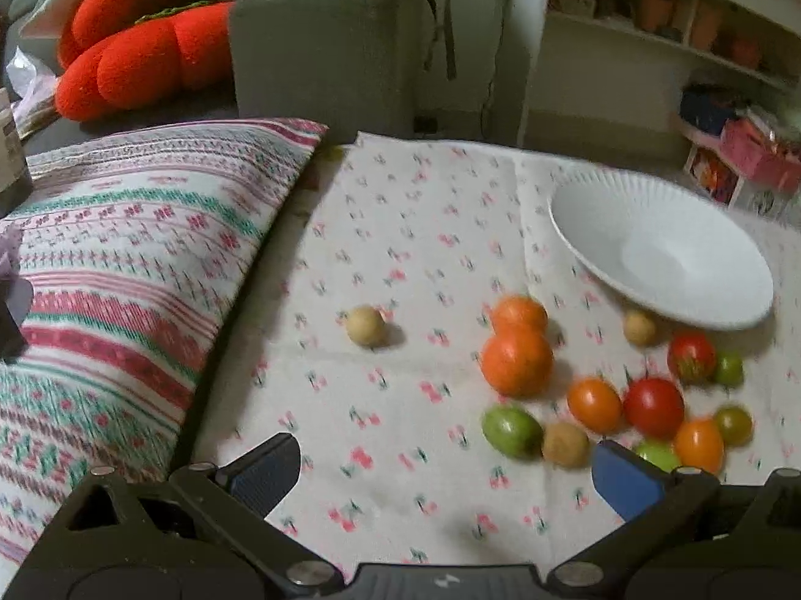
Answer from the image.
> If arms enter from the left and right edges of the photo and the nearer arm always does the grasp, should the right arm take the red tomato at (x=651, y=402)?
yes
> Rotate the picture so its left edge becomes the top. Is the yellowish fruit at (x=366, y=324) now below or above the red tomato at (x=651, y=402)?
above
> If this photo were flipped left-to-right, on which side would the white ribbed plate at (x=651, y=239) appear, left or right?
left
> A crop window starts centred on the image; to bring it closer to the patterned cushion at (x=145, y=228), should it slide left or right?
left
